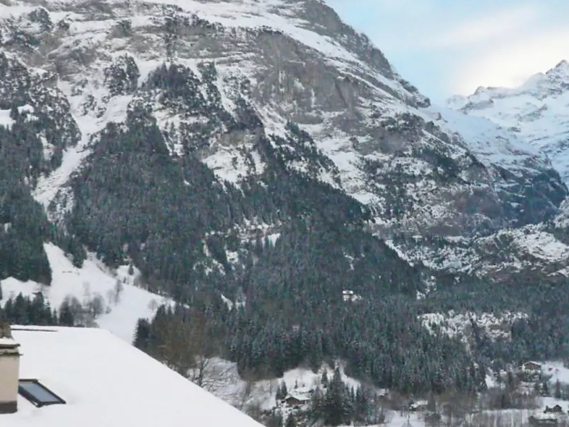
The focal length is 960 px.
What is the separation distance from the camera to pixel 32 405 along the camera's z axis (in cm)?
2150

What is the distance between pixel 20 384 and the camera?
22.4 metres

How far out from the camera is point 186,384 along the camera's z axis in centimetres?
2566

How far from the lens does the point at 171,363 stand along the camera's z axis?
7099 cm

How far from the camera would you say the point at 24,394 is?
21924mm

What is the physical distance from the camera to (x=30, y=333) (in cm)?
2613
